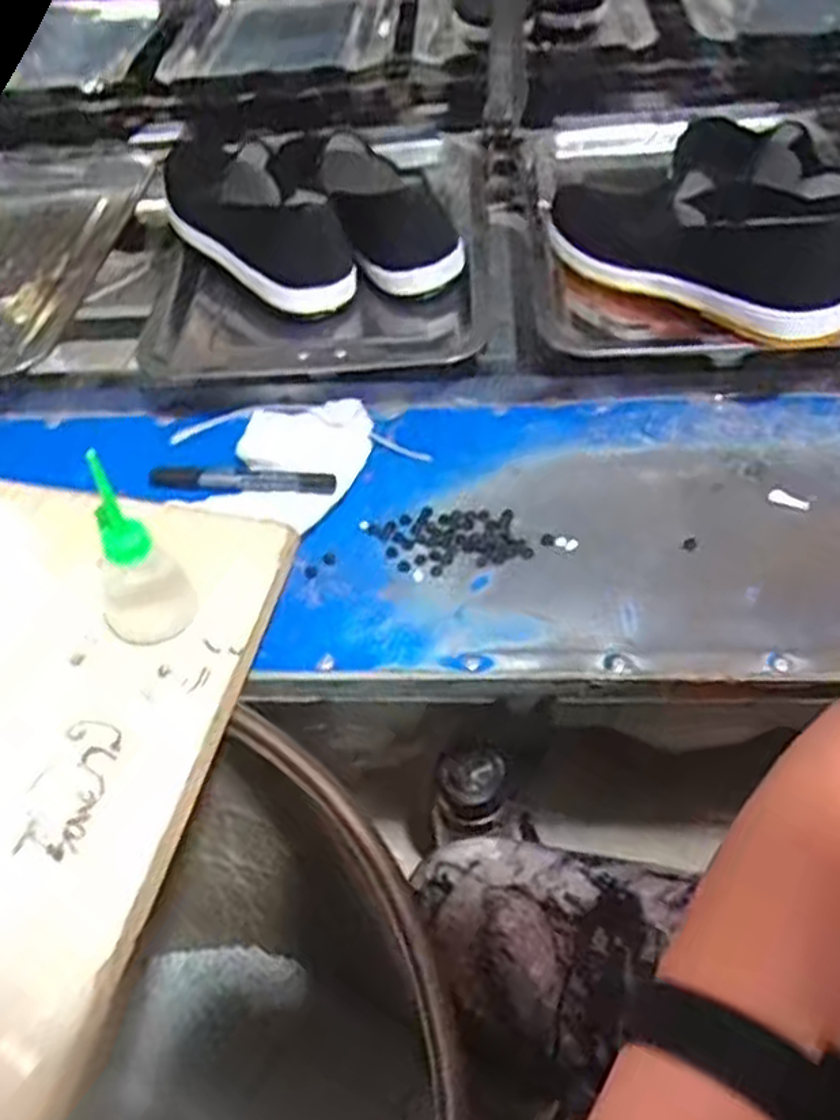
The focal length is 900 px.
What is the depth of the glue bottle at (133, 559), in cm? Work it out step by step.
Edges: (97, 452), (117, 638)
True size across the line of sight ≈ 9.6 cm
Size in pixels = √((117 − 97)² + (638 − 452)²) = 187 px
Distance = focal length × true size / size in pixels = 900 × 9.6 / 187 = 46.2 cm
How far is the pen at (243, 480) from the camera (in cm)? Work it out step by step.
Edges: (148, 478), (337, 483)
True size across the line of sight ≈ 13.4 cm
Size in pixels = √((337 − 148)² + (483 − 478)²) = 189 px
Distance = focal length × true size / size in pixels = 900 × 13.4 / 189 = 63.8 cm
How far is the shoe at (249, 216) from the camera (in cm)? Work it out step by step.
Edges: (175, 148), (347, 305)
True size across the line of sight ≈ 19.0 cm
Size in pixels = √((347 − 175)² + (305 − 148)²) = 233 px
Distance = focal length × true size / size in pixels = 900 × 19.0 / 233 = 73.4 cm
